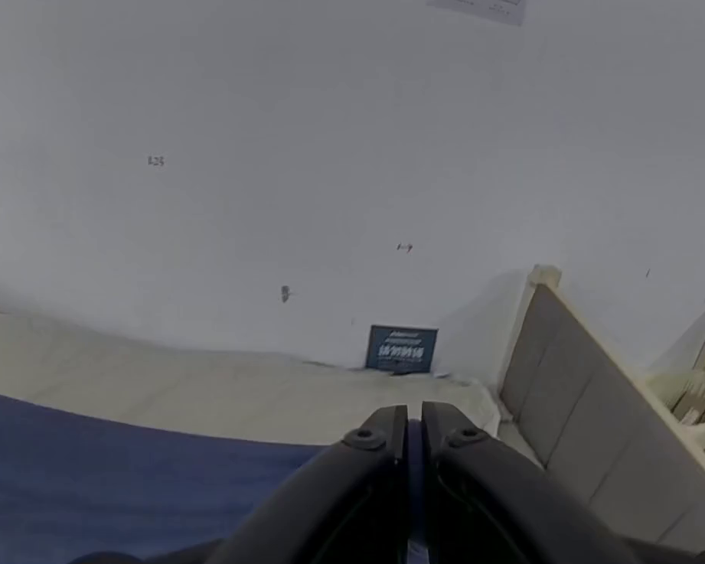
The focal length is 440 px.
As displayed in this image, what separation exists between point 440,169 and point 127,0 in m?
0.834

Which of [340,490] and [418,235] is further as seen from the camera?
[418,235]

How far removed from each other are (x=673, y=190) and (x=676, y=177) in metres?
0.038

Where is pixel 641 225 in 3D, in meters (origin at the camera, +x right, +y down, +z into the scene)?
(0.790, -0.138, 1.011)

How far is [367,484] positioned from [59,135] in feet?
3.812

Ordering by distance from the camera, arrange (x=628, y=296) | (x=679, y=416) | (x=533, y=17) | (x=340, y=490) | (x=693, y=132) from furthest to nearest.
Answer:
(x=679, y=416) → (x=628, y=296) → (x=693, y=132) → (x=533, y=17) → (x=340, y=490)

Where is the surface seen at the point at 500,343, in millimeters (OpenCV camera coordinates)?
(400, 178, 1147)

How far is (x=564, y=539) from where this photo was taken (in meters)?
0.055

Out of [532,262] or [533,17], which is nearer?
[533,17]

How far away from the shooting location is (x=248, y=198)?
97.1 cm

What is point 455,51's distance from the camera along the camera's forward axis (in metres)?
0.833

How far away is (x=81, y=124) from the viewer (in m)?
0.886

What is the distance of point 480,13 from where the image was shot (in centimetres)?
79.4

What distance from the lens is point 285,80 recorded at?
86.0 centimetres

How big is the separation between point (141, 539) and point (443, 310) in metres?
0.848

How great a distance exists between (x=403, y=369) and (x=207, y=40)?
0.941 metres

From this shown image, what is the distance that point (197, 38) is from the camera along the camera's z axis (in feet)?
2.679

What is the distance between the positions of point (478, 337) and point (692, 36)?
1.036 meters

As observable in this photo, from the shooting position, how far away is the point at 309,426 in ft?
2.938

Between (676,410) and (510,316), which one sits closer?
(510,316)

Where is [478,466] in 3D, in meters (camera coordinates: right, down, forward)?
(0.023, 0.036, 0.078)

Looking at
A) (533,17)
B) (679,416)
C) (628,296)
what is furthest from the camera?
(679,416)

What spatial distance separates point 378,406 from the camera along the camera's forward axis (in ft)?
3.202
